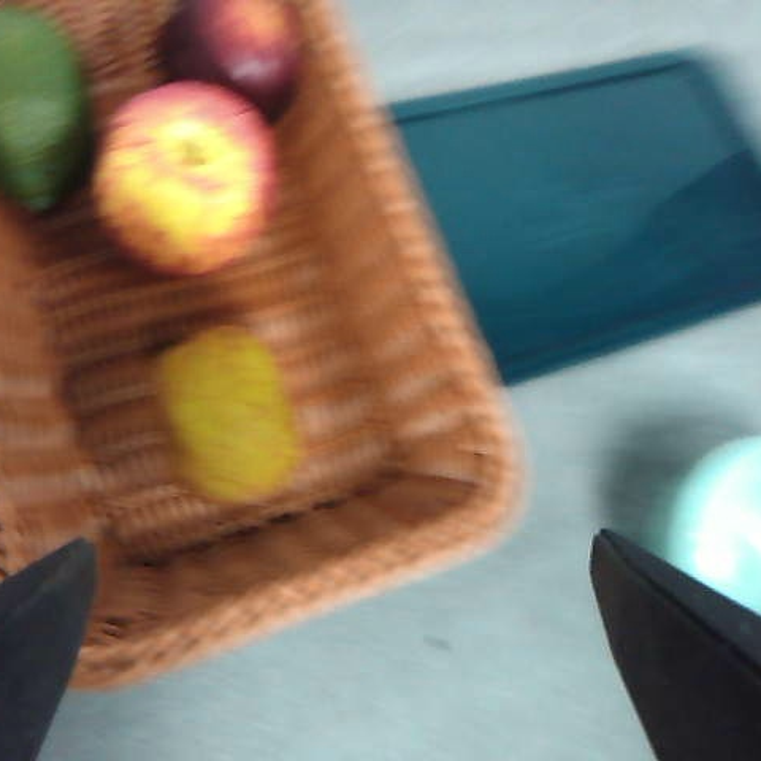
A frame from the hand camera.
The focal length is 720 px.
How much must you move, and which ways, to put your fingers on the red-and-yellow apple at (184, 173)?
left by 6.2 cm, up by 4.9 cm, forward by 17.5 cm
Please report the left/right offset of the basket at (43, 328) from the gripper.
left by 13.1 cm
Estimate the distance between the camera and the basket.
31.0 cm
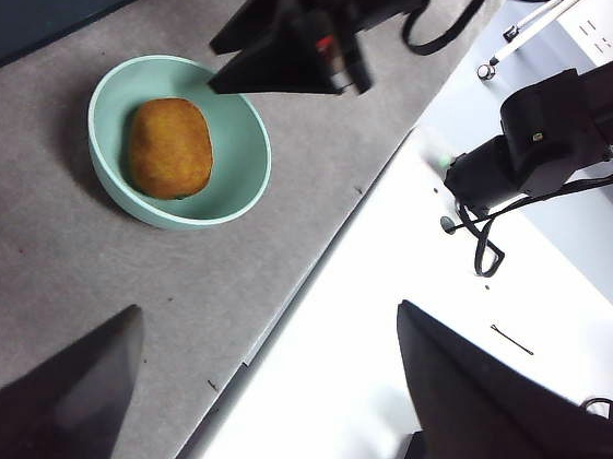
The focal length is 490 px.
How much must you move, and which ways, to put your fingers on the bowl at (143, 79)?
left by 8.6 cm, up by 2.9 cm, forward by 23.0 cm
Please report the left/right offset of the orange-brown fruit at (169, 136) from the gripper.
left by 6.6 cm
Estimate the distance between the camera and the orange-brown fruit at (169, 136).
31.7 cm
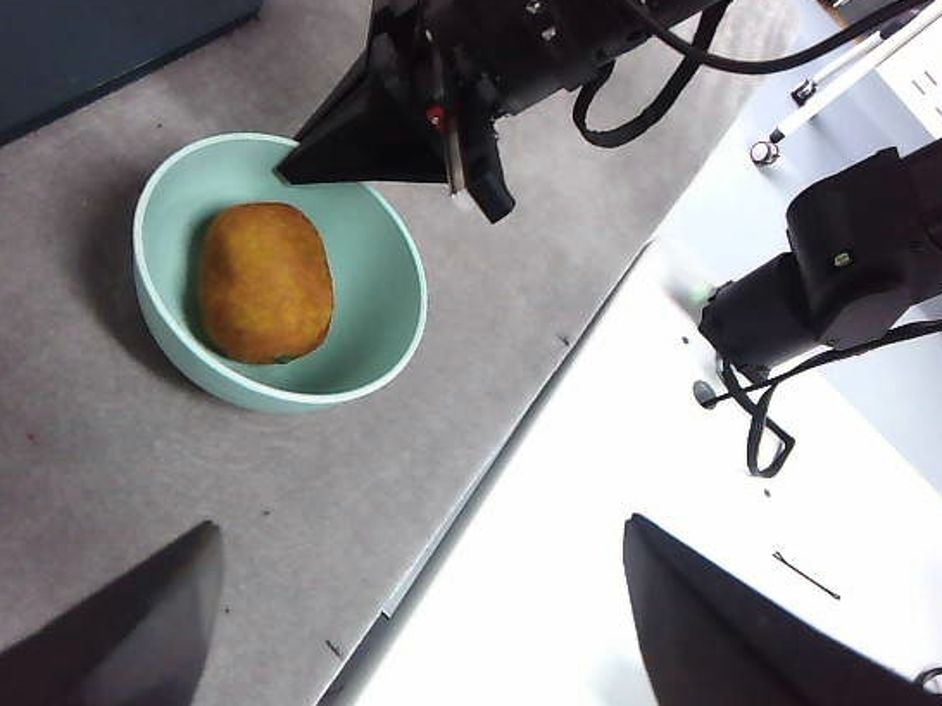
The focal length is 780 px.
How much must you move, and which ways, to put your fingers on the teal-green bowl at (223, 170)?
left by 8.5 cm, up by 2.8 cm, forward by 22.7 cm
